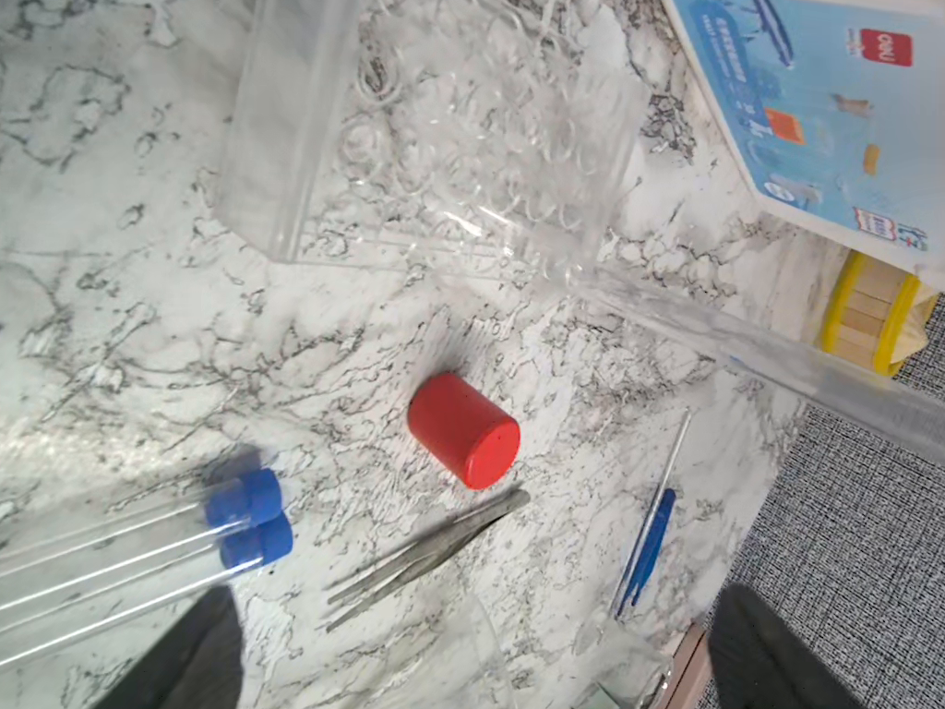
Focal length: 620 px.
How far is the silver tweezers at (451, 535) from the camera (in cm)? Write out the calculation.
Real size ~ 11.0 cm
Opposite edges: (335, 606), (525, 492)
Size in the image = sqrt((525 - 335)**2 + (606 - 492)**2) = 222 px
Distance = focal length * real size / size in the image = 620 * 11.0 / 222 = 30.7 cm
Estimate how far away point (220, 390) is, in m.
0.186
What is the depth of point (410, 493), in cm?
26.6
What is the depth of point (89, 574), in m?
0.176
